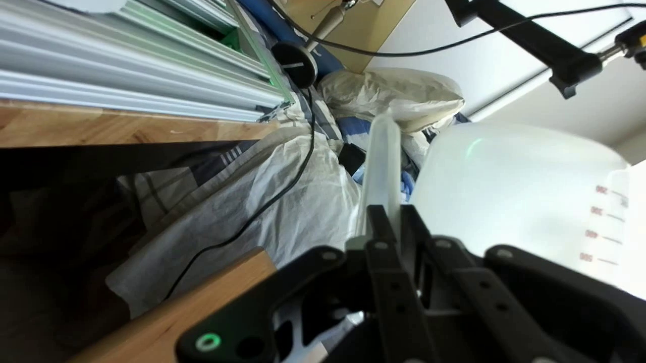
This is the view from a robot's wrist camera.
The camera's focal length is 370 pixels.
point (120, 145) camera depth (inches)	8.8
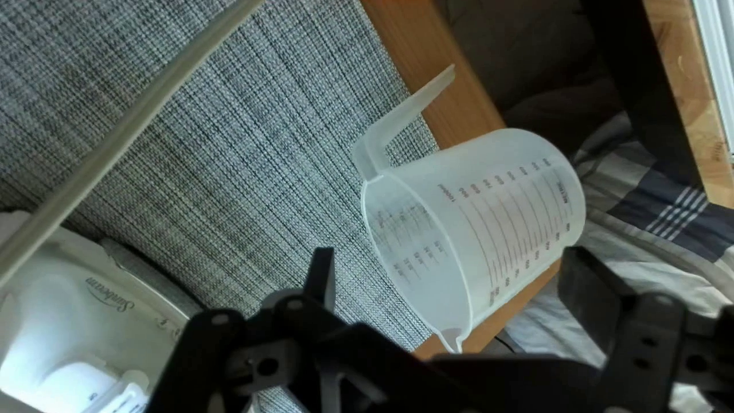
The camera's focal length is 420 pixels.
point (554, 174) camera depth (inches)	10.6
